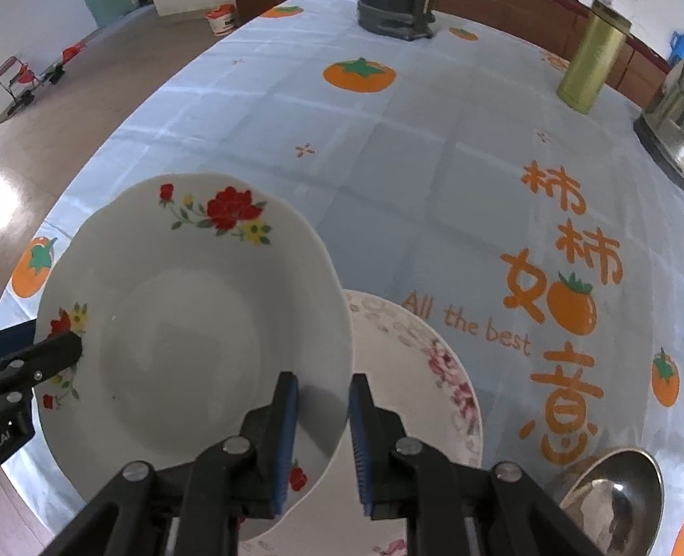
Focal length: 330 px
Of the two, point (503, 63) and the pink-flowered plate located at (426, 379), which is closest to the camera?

The pink-flowered plate located at (426, 379) is closer.

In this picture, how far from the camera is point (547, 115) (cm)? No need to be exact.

The camera is 34 centimetres from point (547, 115).

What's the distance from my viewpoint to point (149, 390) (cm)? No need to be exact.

It's 14 centimetres away.

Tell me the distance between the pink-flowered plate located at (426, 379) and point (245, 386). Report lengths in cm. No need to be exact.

It's about 10 centimetres.

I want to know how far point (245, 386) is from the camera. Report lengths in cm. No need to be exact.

14 centimetres or so.

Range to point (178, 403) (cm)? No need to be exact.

Close to 14 centimetres.

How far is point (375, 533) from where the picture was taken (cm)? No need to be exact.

I'd estimate 15 centimetres.

